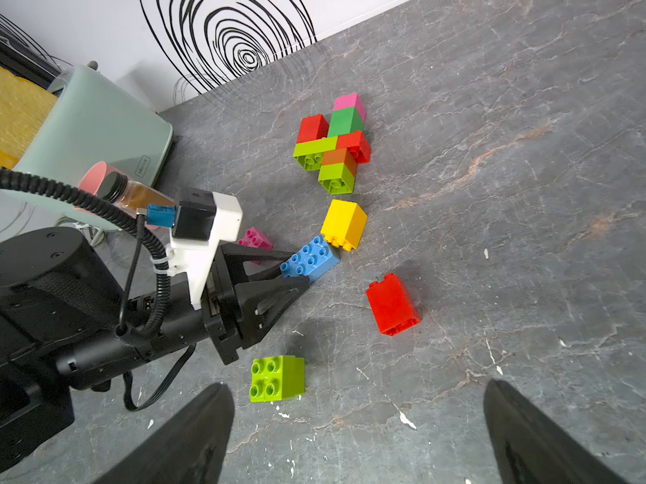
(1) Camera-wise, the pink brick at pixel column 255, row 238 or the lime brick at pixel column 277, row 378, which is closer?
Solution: The lime brick.
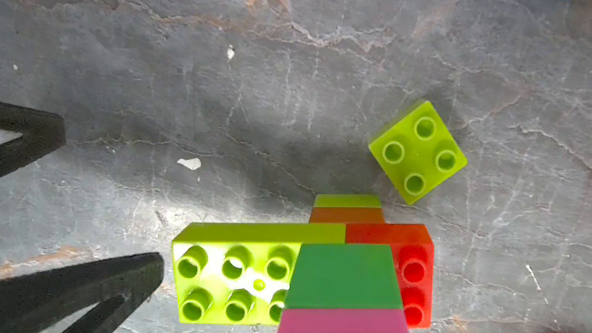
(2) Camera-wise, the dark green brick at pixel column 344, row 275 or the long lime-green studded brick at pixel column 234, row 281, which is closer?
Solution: The dark green brick.
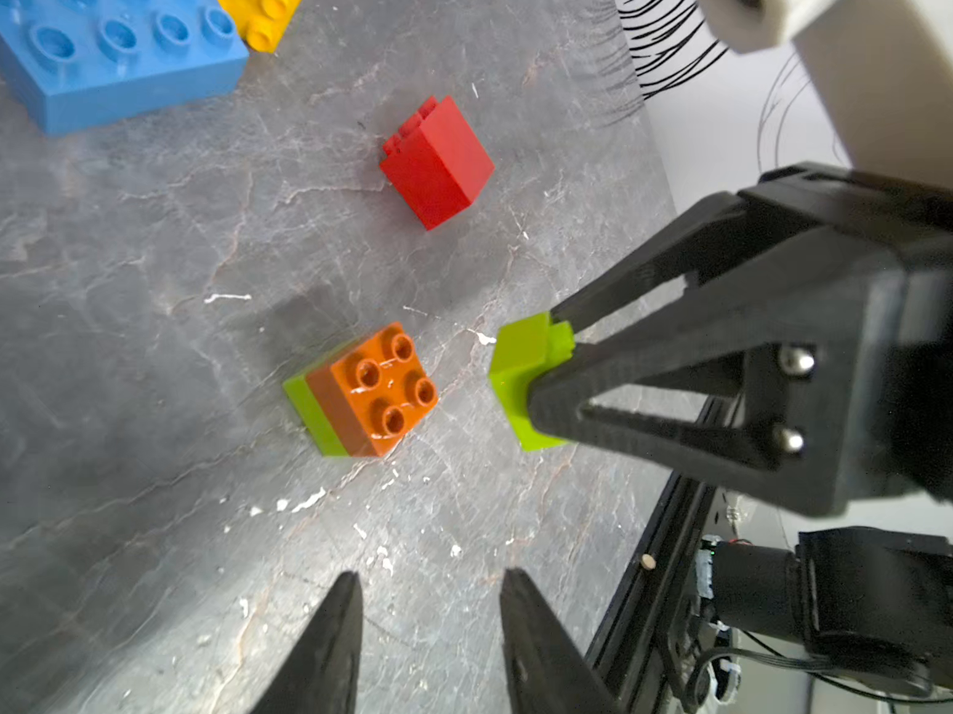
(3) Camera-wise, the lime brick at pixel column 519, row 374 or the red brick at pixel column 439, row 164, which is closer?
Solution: The lime brick.
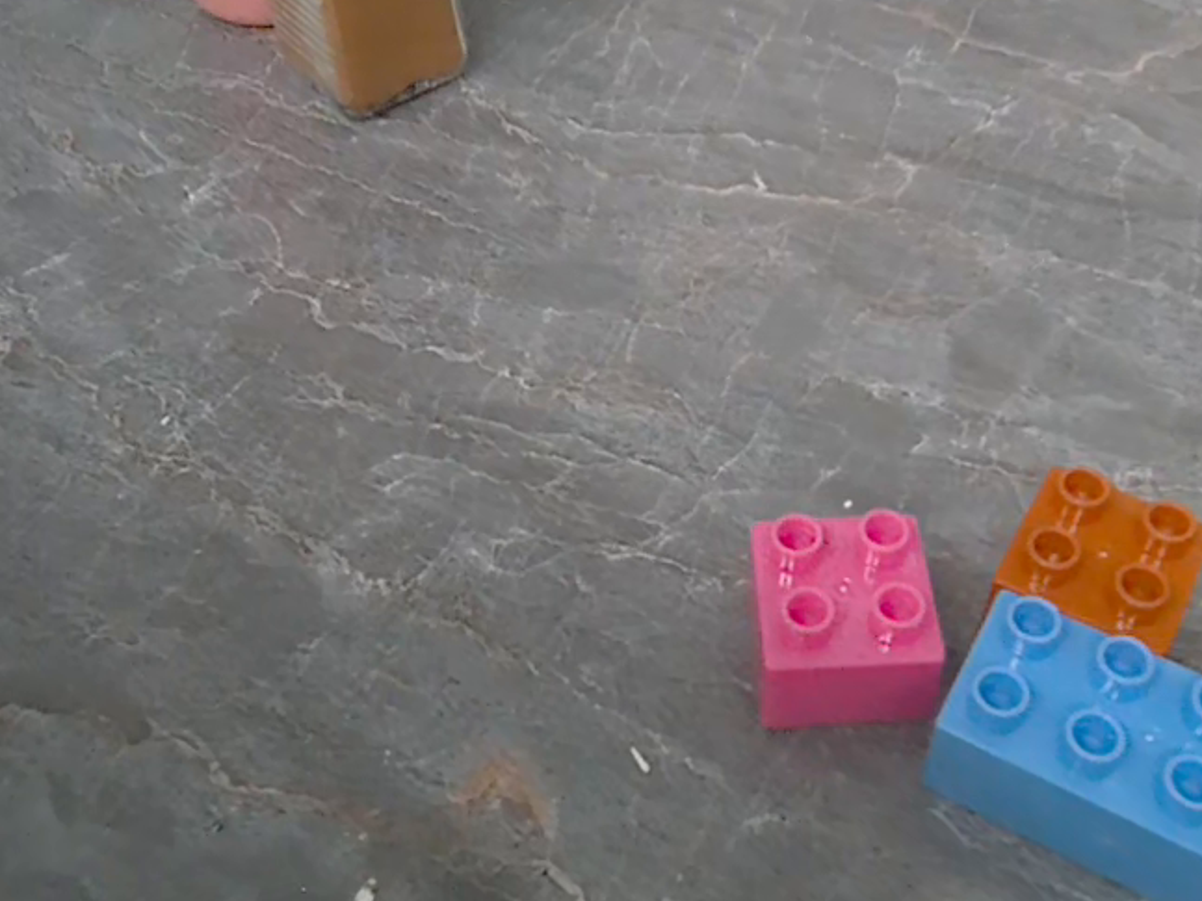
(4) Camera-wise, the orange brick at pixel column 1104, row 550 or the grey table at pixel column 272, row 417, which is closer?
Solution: The orange brick.
